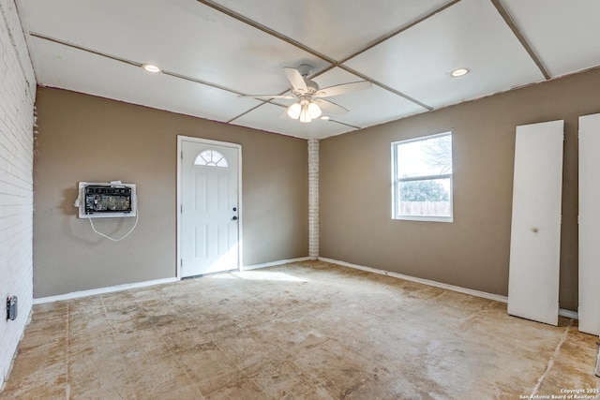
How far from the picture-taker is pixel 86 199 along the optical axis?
3564mm

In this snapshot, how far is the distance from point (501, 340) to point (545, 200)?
156 centimetres

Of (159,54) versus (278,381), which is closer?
(278,381)

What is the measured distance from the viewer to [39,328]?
2721mm

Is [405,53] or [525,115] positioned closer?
[405,53]

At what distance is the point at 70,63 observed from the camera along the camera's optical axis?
2.87 metres

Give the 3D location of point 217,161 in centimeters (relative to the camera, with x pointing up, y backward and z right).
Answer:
(65, -487, -139)

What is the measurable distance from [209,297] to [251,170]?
2.43m

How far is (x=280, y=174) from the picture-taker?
18.8ft

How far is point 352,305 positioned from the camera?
3.37 metres

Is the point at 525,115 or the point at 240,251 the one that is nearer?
the point at 525,115

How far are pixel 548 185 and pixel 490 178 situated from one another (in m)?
0.67

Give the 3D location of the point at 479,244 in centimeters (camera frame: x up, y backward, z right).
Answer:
(-59, -374, 234)

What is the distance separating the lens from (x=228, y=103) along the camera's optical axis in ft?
13.1

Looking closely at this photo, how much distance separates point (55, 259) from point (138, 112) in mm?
2149

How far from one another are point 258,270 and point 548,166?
4.31m

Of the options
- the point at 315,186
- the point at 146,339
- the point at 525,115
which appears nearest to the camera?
the point at 146,339

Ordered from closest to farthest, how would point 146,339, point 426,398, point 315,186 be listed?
point 426,398, point 146,339, point 315,186

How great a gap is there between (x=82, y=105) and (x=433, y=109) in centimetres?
474

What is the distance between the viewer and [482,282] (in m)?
3.69

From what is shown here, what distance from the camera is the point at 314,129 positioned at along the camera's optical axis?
5.42 meters

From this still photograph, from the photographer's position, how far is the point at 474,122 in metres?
3.77

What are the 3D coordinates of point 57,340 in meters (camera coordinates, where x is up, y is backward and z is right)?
(-1.23, -2.50, -2.11)
